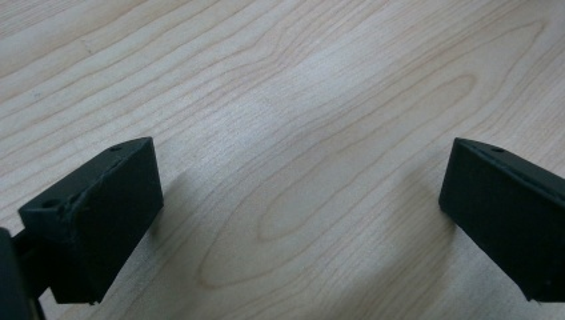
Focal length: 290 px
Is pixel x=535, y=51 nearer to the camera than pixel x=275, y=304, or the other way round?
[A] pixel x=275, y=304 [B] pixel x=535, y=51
A
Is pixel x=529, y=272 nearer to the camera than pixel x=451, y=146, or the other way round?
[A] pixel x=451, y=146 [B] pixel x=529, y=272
B
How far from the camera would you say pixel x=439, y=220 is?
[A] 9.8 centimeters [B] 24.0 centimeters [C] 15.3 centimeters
A
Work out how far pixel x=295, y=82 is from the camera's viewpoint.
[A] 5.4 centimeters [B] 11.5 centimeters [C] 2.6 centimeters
B
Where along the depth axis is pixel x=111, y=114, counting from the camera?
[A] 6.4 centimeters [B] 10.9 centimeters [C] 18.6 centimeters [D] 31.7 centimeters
B
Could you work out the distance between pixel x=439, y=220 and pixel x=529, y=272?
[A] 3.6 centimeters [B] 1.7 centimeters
A
